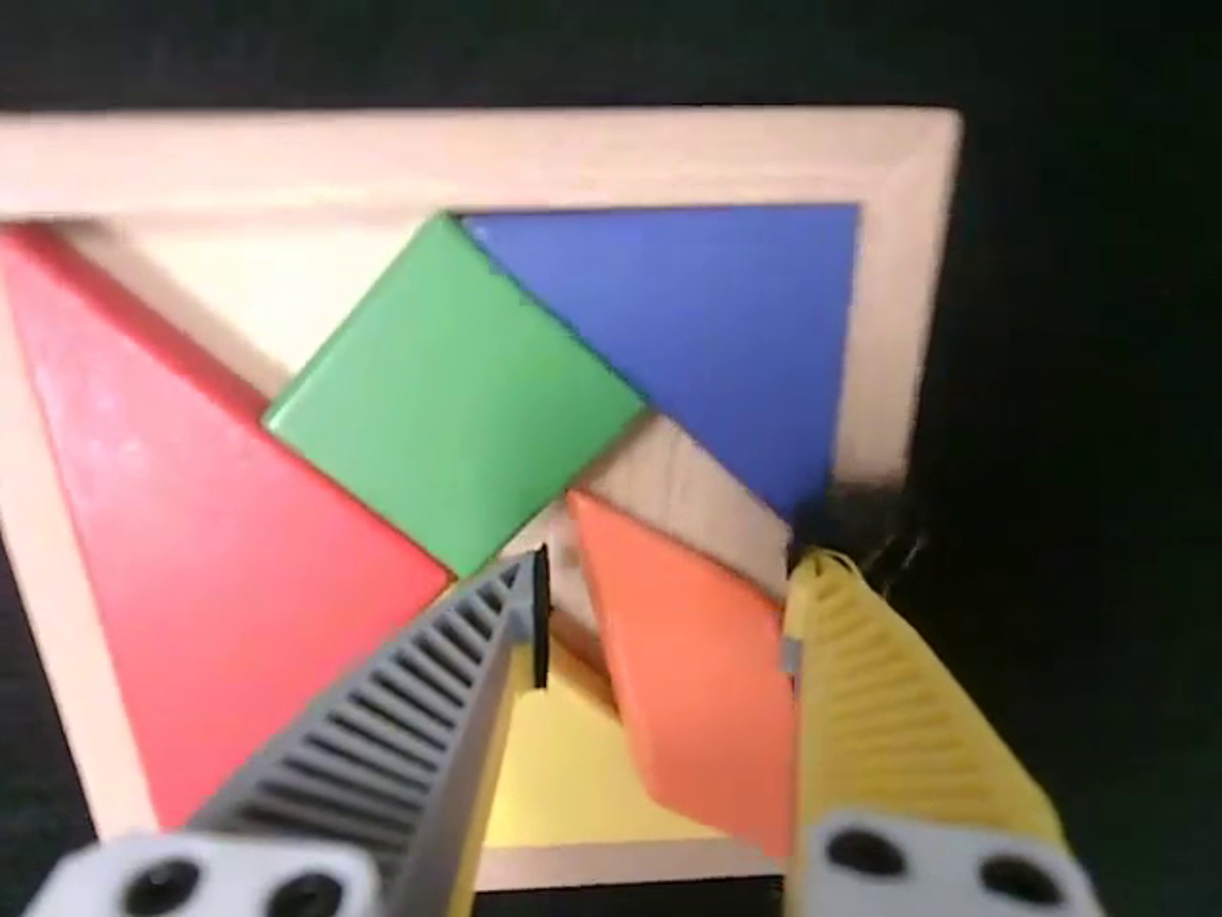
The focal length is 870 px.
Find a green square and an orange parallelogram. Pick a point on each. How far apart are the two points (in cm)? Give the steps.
Green square: at (449, 392), depth ≈ 11.1 cm
Orange parallelogram: at (697, 669), depth ≈ 13.0 cm
Difference across the image ≈ 5.3 cm
Depth difference = 13.0 − 11.1 = 1.9 cm
Straight-line distance = √(difference across the image² + depth difference²) = √(5.3² + 1.9²) = 5.6 cm
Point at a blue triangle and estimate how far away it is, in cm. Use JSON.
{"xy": [736, 316], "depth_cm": 11.1}
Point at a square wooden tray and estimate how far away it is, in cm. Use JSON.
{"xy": [915, 287], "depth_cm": 11.0}
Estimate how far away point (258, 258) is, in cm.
10.8
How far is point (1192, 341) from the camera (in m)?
0.117
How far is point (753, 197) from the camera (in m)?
0.105
